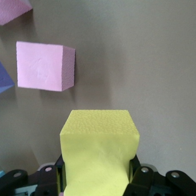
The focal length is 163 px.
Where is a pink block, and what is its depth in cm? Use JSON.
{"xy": [45, 66], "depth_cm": 21.5}
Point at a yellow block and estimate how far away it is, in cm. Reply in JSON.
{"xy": [99, 144], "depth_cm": 12.5}
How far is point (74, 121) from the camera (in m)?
0.141
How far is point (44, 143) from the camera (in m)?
0.306
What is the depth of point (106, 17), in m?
0.254
